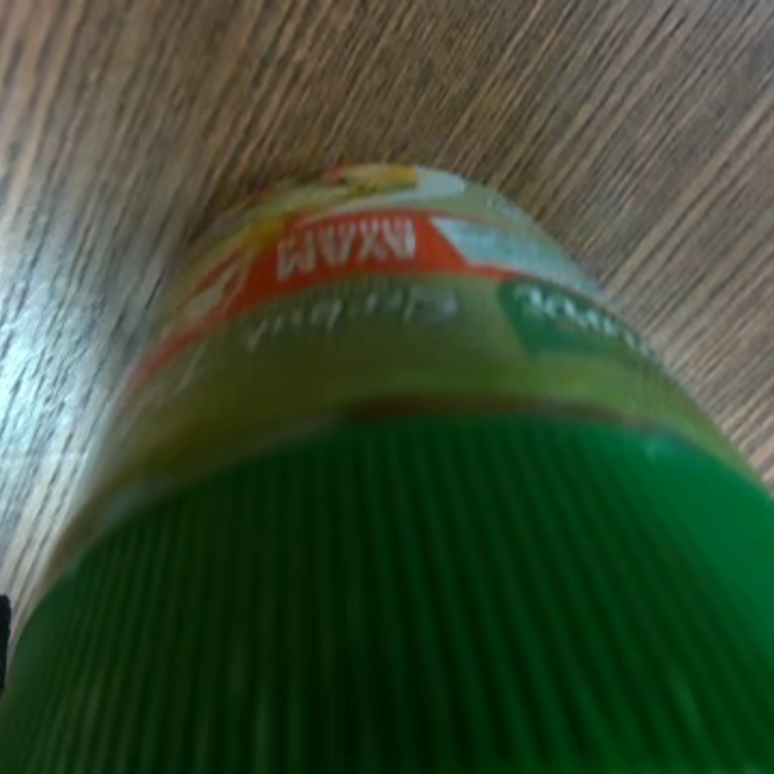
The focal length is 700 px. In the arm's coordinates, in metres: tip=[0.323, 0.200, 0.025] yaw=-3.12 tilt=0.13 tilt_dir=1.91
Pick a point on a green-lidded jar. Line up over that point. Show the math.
Green-lidded jar: at (435, 557)
Spot straight below the gripper: (331, 469)
Gap right in the picture ≈ 0.005 m
Gap up in the picture ≈ 0.045 m, after correcting for the viewing angle (in raw pixels, the point is below the landing spot)
Picture right, in the arm's axes = (cos(yaw), sin(yaw)) = (cos(-3.12), sin(-3.12)) = (-1.000, -0.022)
Picture up, in the arm's axes = (-sin(yaw), cos(yaw)) = (0.022, -1.000)
Move = gap right × picture right + gap up × picture up = 0.005 × (-1.000, -0.022) + 0.045 × (0.022, -1.000) = (-0.004, -0.045) m
Target = tip + move = (0.323, 0.200) + (-0.004, -0.045) = (0.319, 0.155) m
Length of the move = √((-0.004)² + (-0.045)²) = 0.045 m
Already lined up (within 0.02 m)? 0.045 ≥ 0.02, so no
